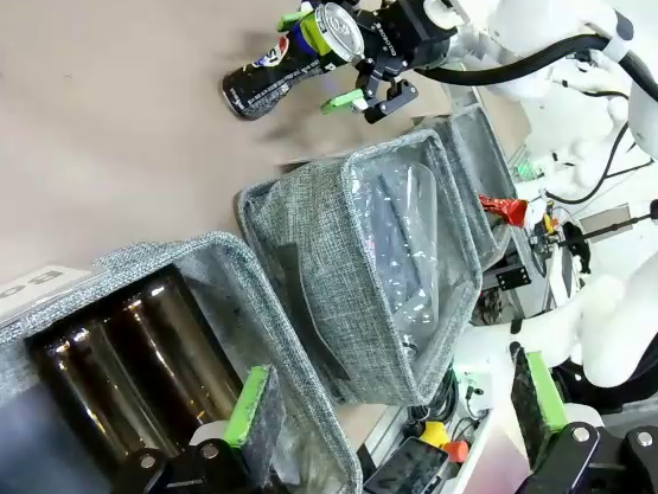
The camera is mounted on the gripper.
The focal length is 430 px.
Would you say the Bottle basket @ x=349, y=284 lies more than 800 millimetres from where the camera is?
No.
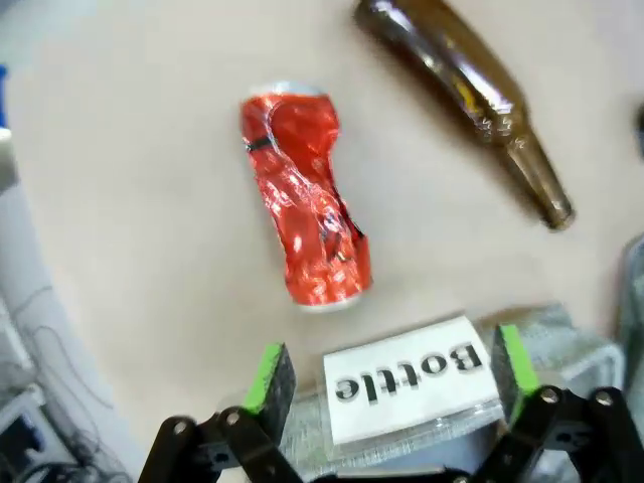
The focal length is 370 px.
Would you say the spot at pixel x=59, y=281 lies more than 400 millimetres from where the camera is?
No.
